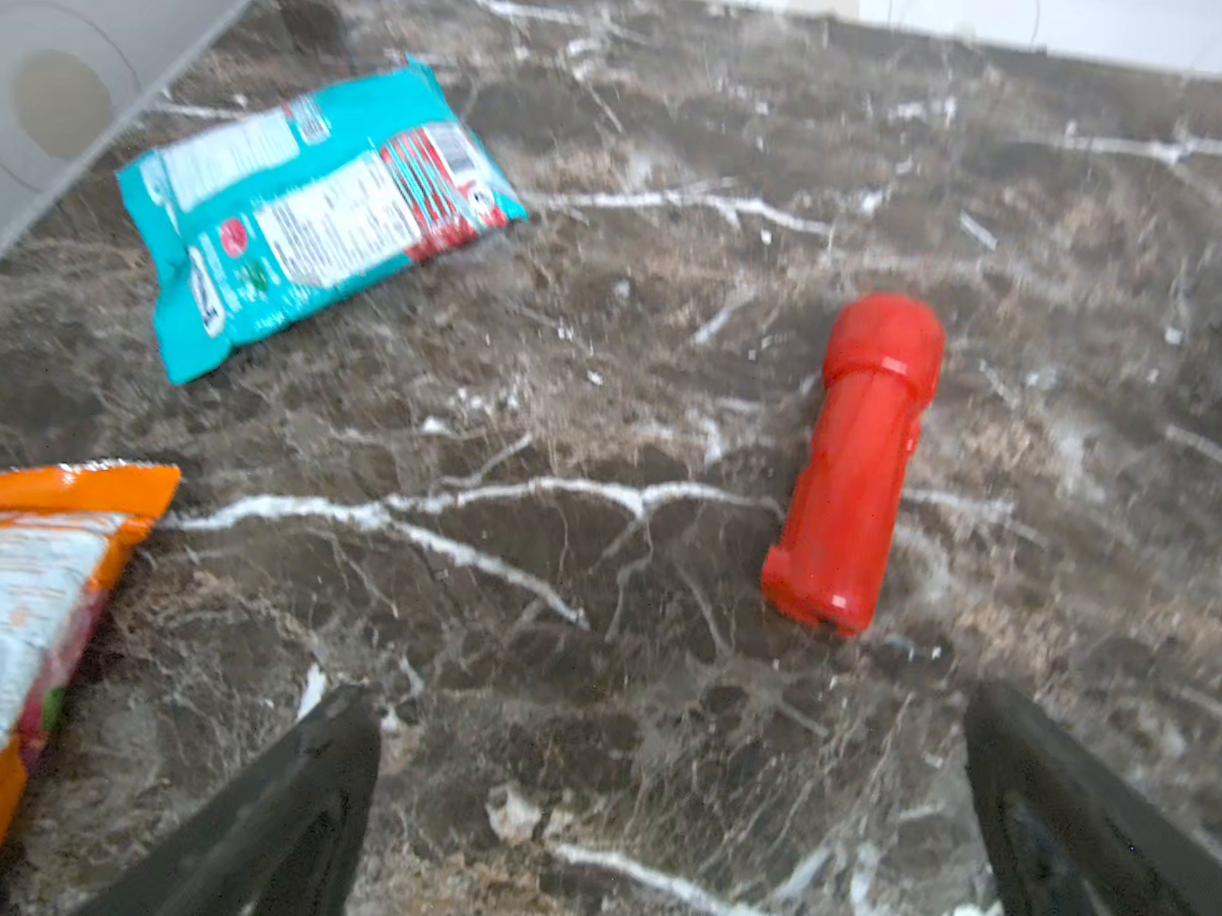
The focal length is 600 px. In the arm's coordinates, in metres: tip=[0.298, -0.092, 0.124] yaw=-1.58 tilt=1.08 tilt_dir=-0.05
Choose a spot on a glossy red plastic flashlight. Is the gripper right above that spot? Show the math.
Glossy red plastic flashlight: pixel (822, 577)
Where the gripper would land: (639, 774)
Error right in the image ≈ 0.057 m
Error up in the image ≈ 0.050 m
Image right, in the arm's axes = (cos(yaw), sin(yaw)) = (cos(-1.58), sin(-1.58)) = (-0.009, -1.000)
Image up, in the arm's axes = (-sin(yaw), cos(yaw)) = (1.000, -0.009)
Move = error right · image right + error up · image up = 0.057 · (-0.009, -1.000) + 0.050 · (1.000, -0.009) = (0.049, -0.057) m
Goal = tip + move = (0.298, -0.092) + (0.049, -0.057) = (0.347, -0.149) m
Length of the move = √(0.049² + (-0.057)²) = 0.075 m
Lined up (within 0.02 m)? 0.075 ≥ 0.02, so no
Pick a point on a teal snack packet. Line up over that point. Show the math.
Teal snack packet: pixel (313, 195)
Where the gripper would land: (639, 774)
Error right in the image ≈ -0.158 m
Error up in the image ≈ 0.212 m
Image right, in the arm's axes = (cos(yaw), sin(yaw)) = (cos(-1.58), sin(-1.58)) = (-0.009, -1.000)
Image up, in the arm's axes = (-sin(yaw), cos(yaw)) = (1.000, -0.009)
Move = error right · image right + error up · image up = -0.158 · (-0.009, -1.000) + 0.212 · (1.000, -0.009) = (0.213, 0.156) m
Goal = tip + move = (0.298, -0.092) + (0.213, 0.156) = (0.511, 0.064) m
Length of the move = √(0.213² + 0.156²) = 0.264 m
Lined up before moving (within 0.02 m)? 0.264 ≥ 0.02, so no
